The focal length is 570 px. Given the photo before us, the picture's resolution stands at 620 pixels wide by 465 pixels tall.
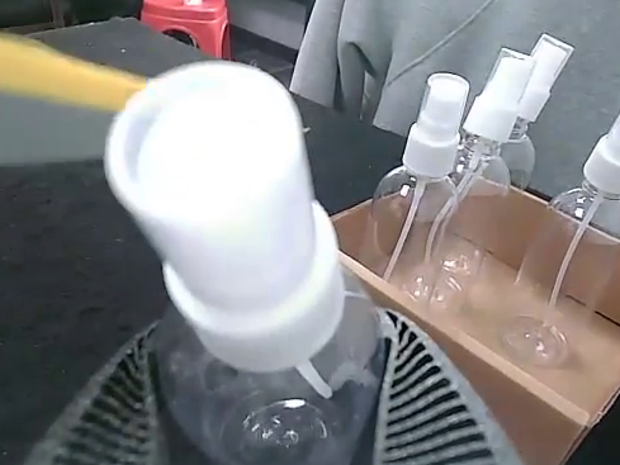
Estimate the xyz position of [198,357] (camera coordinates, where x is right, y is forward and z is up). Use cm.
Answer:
(-2.0, 10.3, -2.2)

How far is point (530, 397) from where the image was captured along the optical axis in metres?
0.226

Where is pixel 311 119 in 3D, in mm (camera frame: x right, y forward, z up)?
(1, 520, 102)

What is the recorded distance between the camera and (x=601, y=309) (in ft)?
1.093

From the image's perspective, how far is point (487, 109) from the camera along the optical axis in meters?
0.280

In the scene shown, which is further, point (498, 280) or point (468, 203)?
point (498, 280)

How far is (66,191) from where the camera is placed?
1.268 ft

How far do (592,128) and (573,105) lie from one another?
0.101 ft

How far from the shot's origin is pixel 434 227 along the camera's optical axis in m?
0.288

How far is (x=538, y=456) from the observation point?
0.757 feet

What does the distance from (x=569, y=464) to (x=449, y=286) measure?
0.108m

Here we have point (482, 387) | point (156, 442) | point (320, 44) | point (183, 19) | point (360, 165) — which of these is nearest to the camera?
point (156, 442)

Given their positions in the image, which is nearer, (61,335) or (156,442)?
(156,442)

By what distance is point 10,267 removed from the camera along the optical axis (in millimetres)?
322

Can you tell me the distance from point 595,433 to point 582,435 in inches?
2.41

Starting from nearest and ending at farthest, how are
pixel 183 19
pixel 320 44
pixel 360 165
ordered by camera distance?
pixel 360 165
pixel 320 44
pixel 183 19

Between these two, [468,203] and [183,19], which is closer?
[468,203]

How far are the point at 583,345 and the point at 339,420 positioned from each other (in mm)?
261

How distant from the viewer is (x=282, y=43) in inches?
84.38

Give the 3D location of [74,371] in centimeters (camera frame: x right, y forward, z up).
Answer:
(-11.1, 27.1, -6.6)

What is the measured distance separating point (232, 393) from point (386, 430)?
0.027 metres

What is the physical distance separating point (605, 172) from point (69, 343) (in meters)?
0.266

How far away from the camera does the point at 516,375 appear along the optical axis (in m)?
0.231
